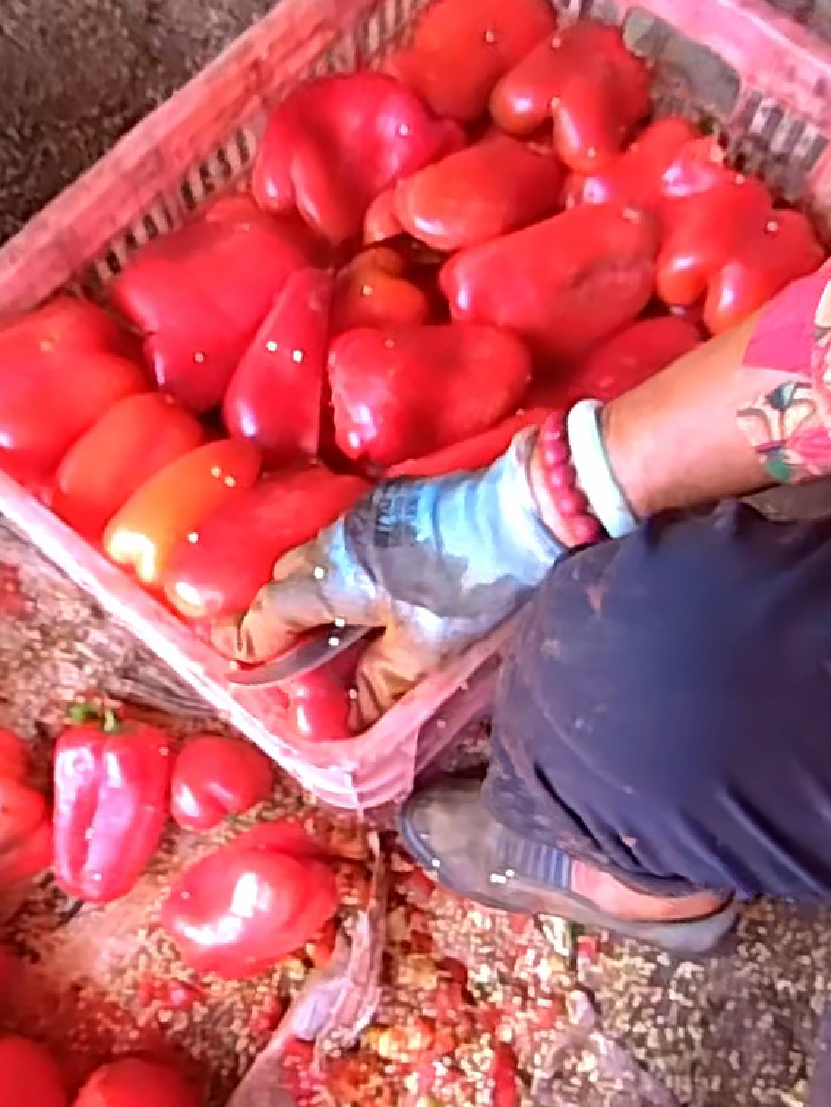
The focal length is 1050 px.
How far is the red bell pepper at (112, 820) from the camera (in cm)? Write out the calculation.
Edges: (113, 714), (103, 904)
Actual size ≈ 13.7 cm
Size in the image = √((113 - 103)² + (904 - 714)²) = 190 px
Depth = focal length · actual size / size in the image = 1050 · 13.7 / 190 = 75.7 cm
